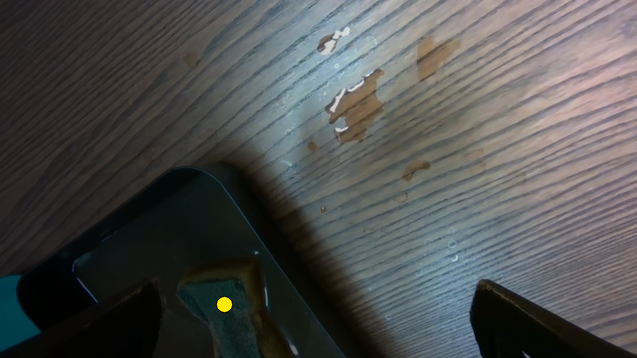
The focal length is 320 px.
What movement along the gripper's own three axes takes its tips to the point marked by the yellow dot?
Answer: Left: 2.4 inches / down: 3.7 inches / forward: 3.4 inches.
